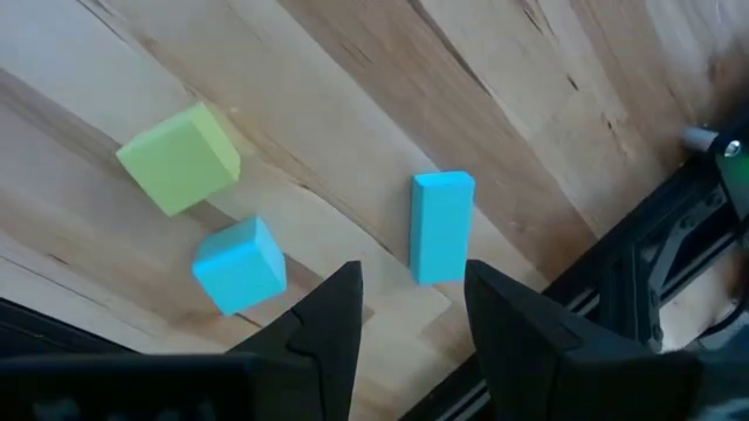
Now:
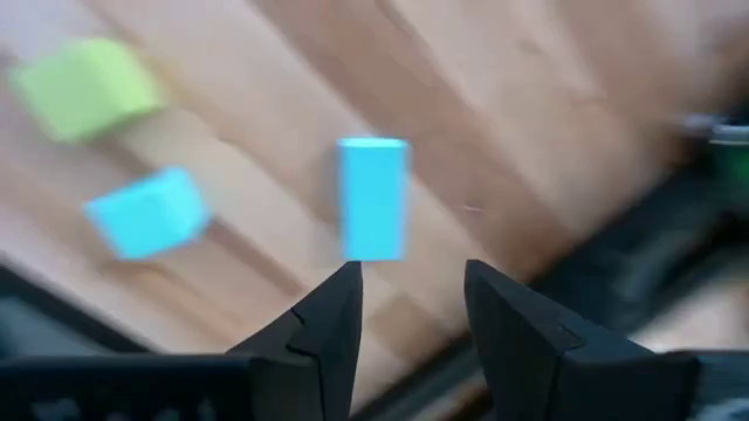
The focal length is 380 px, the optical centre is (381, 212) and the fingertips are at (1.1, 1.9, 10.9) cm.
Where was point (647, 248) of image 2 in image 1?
[658, 243]
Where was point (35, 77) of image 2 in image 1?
[135, 156]
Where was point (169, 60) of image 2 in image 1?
[249, 117]
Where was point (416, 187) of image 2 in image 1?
[475, 213]
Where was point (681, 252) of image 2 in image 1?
[687, 242]
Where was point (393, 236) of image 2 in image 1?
[459, 259]
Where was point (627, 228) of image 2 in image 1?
[642, 228]
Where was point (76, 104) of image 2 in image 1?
[184, 180]
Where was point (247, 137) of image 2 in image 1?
[323, 182]
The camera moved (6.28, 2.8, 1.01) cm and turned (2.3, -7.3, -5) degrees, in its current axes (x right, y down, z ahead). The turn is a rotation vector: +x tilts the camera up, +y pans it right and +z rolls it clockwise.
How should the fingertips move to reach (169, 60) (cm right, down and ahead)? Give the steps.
Match in image 1: (249, 117)
Lens distortion: small
Without the rotation = (249, 117) rotated by (-2.3, 7.3, 5) degrees = (310, 127)
Parallax in x = 310 - 169 = 141 px
Pixels from centre = 310 - 381 = -71 px
Depth = (focal length × move right - pixels from centre × move ahead) / parallax = (380 × 6.28 - (-71) × 1.01) / 141 = (2386.4 - (-71.71)) / 141 = 2458.11 / 141 = 17.4 cm
Right of the camera ≈ -9.9 cm
Down from the camera ≈ -7.0 cm
Offset = (right, down, depth) - fingertips = (-9.9, -7.0, 17.4) - (1.1, 1.9, 10.9) = (-11.0, -8.9, 6.5) cm
Is that point where the fingertips would close? no
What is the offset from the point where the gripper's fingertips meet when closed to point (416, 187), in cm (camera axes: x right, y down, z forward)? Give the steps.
Match in image 1: (475, 213)
Lens distortion: small
Without the rotation = (475, 213) rotated by (-2.3, 7.3, 5) degrees = (527, 239)
Parallax in x = 527 - 416 = 111 px
Pixels from centre = 527 - 381 = 146 px
Depth = (focal length × move right - pixels from centre × move ahead) / parallax = (380 × 6.28 - 146 × 1.01) / 111 = (2386.4 - 147.46) / 111 = 2238.94 / 111 = 20.2 cm
Right of the camera = (x - centre x) × depth / focal length = (416 - 381) × 20.2 / 380 = 1.9 cm
Down from the camera = (y - centre y) × depth / focal length = (187 - 212) × 20.2 / 380 = -1.3 cm
Offset = (right, down, depth) - fingertips = (1.9, -1.3, 20.2) - (1.1, 1.9, 10.9) = (0.8, -3.2, 9.3) cm
Is that point where the fingertips would close? no
